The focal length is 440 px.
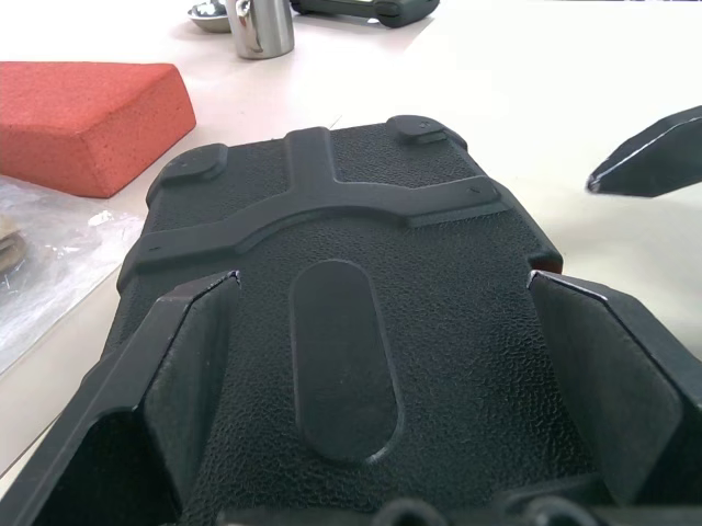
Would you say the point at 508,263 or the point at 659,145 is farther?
the point at 659,145

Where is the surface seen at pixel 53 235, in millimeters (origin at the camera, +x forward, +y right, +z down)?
(250, -174, -17)

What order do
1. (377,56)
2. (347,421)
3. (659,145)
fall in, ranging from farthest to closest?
(377,56) > (659,145) > (347,421)

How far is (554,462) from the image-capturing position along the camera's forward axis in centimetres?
8.4

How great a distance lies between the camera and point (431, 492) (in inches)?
3.31

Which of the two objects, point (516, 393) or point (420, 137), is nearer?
point (516, 393)

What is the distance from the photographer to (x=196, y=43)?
492mm

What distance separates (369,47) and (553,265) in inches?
15.21

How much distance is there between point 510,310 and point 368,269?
41 millimetres

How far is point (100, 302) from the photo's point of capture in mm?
211

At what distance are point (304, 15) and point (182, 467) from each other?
0.588 m

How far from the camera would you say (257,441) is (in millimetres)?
94

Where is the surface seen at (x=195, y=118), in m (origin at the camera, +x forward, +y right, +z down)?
(0.352, -0.127, -0.120)

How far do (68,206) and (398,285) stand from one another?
0.247 meters

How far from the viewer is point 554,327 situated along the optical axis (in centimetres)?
9.1

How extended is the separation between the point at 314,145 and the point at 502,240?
8.9 cm

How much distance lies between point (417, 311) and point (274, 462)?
51 millimetres

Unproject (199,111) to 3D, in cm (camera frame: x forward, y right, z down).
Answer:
(36.2, -12.8, -13.0)

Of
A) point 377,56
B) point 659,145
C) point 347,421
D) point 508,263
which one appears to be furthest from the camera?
point 377,56

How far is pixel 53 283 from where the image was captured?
8.73 inches

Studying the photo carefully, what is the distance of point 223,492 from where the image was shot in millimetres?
86

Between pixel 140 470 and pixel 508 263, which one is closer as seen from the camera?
pixel 140 470

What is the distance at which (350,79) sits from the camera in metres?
0.382
